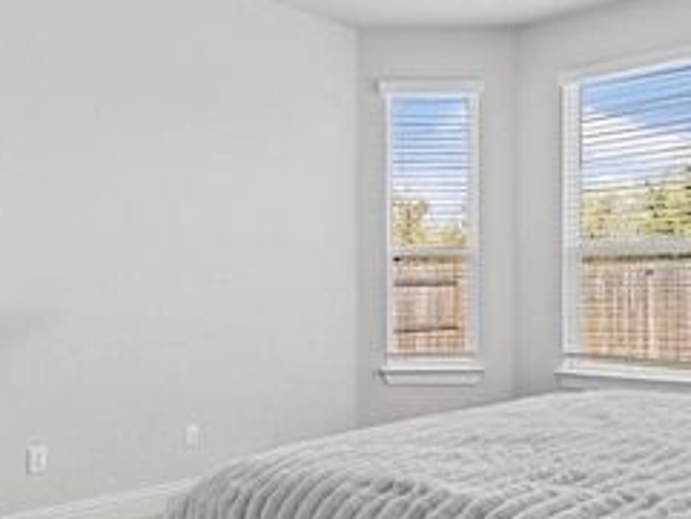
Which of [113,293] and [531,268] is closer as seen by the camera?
[113,293]

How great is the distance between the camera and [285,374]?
4905mm

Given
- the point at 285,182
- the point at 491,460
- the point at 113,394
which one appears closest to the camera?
the point at 491,460

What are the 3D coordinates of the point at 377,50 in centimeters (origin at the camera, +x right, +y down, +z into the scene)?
(19, -121, 533)

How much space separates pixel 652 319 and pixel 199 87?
263 centimetres

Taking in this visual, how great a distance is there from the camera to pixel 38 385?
3918 millimetres

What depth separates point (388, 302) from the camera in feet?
17.3

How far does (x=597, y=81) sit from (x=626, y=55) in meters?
0.22

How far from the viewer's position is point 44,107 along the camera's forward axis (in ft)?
13.1

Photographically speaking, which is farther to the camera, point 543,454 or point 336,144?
point 336,144

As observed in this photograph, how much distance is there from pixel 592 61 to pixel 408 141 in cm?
111

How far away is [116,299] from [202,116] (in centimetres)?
103

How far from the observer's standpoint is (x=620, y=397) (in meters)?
2.91

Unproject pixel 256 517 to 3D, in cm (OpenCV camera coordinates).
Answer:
(-19, 54, 188)

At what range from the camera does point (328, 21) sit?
519 centimetres

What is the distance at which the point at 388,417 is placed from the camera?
17.1ft

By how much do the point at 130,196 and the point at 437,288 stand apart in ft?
6.25

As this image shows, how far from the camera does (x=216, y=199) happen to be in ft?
15.1

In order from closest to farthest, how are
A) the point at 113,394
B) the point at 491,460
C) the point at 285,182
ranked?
the point at 491,460
the point at 113,394
the point at 285,182

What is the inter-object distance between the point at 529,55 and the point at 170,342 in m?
2.61

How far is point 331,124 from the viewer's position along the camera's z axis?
17.0 ft

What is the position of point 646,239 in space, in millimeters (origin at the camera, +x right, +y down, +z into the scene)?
(1597, -100, 4768)

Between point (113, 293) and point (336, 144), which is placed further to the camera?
point (336, 144)
